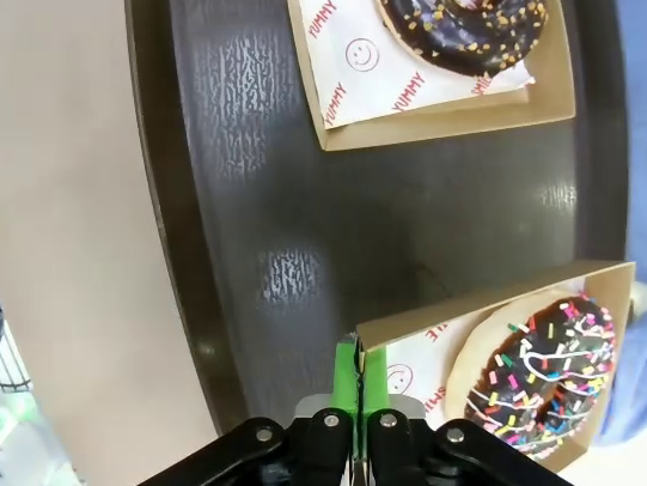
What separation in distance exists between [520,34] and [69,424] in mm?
639

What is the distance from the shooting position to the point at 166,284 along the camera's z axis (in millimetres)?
457

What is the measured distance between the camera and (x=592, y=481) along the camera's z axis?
2.579 ft

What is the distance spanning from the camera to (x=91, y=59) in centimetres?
38.2

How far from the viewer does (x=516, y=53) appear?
209 mm

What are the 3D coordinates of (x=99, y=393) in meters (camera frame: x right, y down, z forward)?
(-0.285, 0.187, 0.476)

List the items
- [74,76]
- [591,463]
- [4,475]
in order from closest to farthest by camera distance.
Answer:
[74,76] < [4,475] < [591,463]

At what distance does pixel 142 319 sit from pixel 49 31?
1.123 feet

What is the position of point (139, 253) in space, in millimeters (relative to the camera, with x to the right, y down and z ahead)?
(-201, 10, 444)

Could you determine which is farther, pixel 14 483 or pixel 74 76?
pixel 14 483

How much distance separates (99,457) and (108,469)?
0.024 meters

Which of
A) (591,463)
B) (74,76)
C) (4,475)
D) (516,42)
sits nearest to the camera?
(516,42)

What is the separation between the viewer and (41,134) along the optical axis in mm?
392

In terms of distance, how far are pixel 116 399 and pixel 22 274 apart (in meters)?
0.194

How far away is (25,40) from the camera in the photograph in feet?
1.179

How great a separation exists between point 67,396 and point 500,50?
586 millimetres

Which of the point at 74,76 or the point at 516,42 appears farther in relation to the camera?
the point at 74,76

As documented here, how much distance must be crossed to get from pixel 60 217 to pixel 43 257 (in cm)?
5.4

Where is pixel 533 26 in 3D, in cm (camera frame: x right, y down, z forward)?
(11.8, -12.3, 20.4)

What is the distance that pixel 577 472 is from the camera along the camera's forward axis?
751 millimetres

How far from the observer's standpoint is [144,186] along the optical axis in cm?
42.7

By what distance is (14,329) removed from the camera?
43.6cm

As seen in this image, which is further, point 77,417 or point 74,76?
point 77,417
